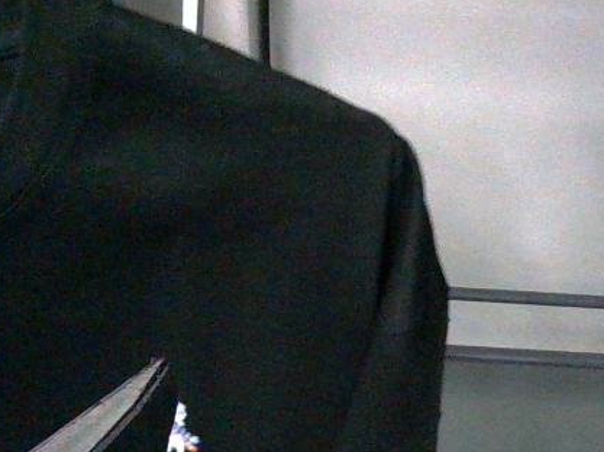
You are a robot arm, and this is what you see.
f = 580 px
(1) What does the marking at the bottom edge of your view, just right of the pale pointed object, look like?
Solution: It is a small, mostly white patch with bits of blue and other colours.
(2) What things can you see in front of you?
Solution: A black shirt, a pale pointed object, a light wall and dark bars
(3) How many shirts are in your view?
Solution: Just one
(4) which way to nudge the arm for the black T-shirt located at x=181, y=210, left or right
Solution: left
